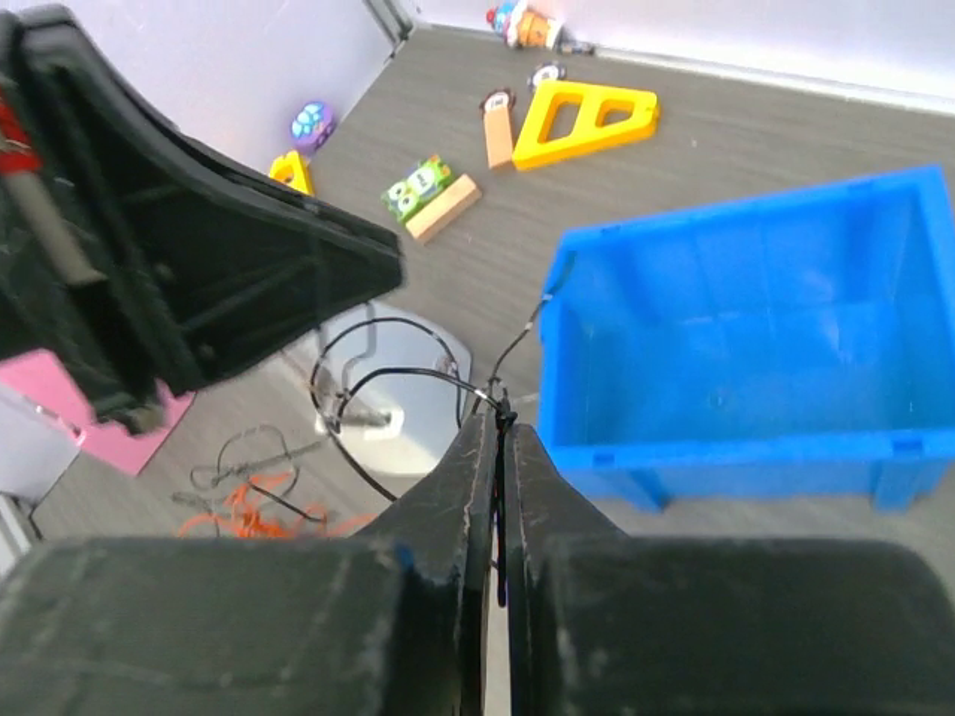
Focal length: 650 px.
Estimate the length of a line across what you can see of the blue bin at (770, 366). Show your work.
True span ~ 16.9 cm
Edges: (733, 203), (785, 495)
Span in the image = sqrt((785 - 733)**2 + (495 - 203)**2) = 297 px
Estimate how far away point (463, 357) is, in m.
0.516
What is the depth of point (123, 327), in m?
0.175
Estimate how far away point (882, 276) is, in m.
0.393
